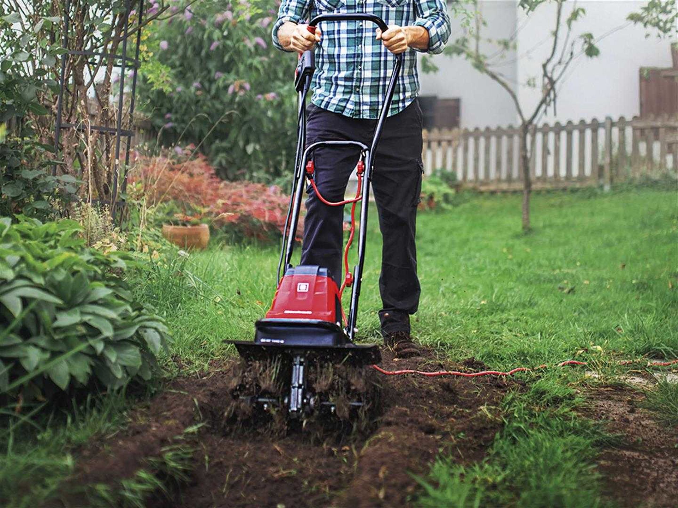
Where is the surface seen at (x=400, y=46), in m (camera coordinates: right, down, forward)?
(0.25, -0.84, 3.13)

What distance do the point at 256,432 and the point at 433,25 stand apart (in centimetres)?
185

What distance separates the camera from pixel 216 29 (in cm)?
830

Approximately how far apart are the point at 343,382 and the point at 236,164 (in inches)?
247

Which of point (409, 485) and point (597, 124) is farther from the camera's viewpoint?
point (597, 124)

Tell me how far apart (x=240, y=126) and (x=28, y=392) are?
6.45 metres

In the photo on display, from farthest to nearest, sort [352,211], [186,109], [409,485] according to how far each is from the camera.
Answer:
[186,109], [352,211], [409,485]

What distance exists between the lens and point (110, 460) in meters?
2.09

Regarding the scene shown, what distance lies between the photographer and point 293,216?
11.0 ft

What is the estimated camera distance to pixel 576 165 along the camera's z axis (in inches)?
455

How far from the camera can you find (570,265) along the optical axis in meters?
6.53

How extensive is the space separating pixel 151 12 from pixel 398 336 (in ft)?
13.1

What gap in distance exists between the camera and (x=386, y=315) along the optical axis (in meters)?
3.73

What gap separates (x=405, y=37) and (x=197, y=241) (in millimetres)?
3482

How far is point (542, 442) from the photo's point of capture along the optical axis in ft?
8.16

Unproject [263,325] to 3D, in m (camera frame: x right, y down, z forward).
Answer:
(-0.25, 0.24, 2.59)

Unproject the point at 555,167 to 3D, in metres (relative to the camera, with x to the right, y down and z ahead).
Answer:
(3.17, -1.27, 11.35)

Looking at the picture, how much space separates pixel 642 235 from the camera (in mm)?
7523

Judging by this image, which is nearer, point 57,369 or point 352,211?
point 57,369

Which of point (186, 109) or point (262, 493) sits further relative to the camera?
point (186, 109)

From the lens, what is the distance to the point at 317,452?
98.2 inches

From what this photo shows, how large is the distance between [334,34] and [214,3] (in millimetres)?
2254

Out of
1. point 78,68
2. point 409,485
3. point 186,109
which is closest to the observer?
point 409,485
